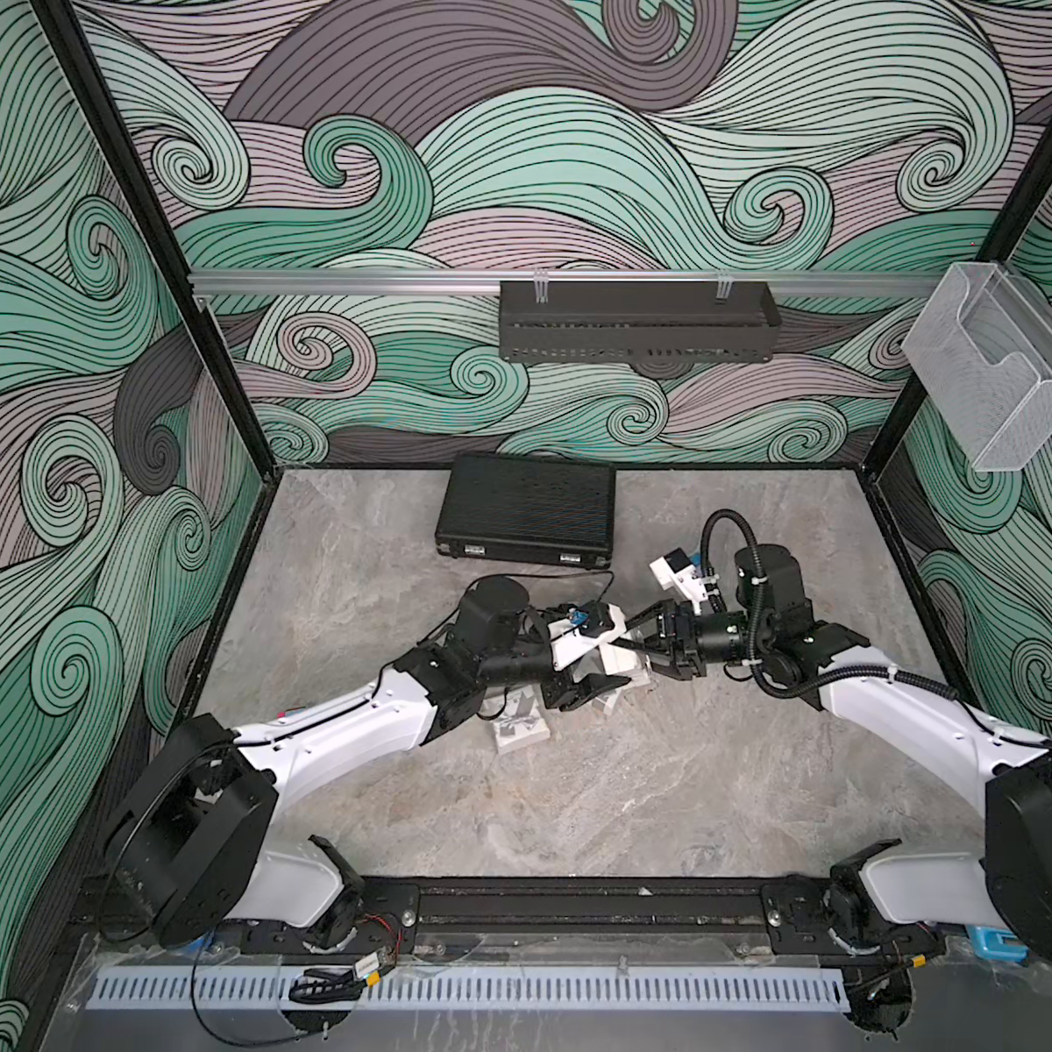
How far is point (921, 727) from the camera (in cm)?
51.0
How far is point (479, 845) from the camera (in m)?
0.807
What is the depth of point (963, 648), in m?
1.025
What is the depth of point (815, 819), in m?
0.827
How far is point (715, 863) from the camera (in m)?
0.794
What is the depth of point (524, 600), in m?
0.652
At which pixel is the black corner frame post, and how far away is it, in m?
(261, 460), 1.237 m
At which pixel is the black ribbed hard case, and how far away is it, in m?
(536, 508), 1.167 m
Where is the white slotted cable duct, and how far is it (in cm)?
(461, 990), 70.8 cm
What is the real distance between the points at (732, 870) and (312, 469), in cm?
99.0
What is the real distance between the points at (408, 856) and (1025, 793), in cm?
66.1
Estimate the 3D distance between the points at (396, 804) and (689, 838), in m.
0.381
